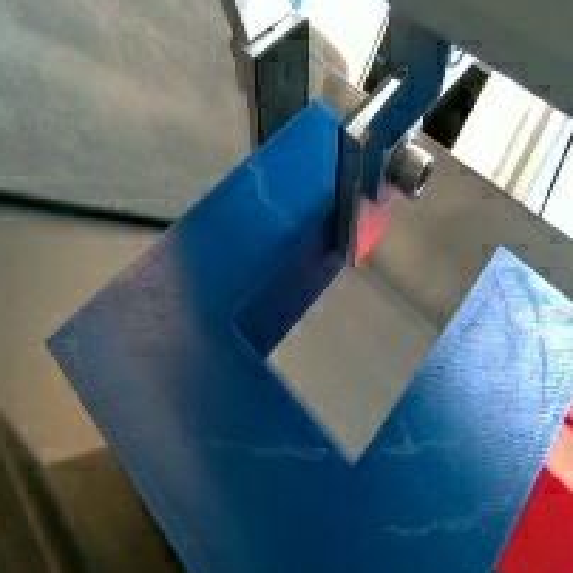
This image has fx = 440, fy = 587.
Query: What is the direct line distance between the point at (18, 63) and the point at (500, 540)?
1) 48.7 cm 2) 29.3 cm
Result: 2)
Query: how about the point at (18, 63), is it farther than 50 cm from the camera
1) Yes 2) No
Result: 2)
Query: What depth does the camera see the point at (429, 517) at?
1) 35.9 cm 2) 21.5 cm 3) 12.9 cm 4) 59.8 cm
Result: 3)
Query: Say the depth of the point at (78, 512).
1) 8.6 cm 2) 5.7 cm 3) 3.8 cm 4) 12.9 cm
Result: 4)
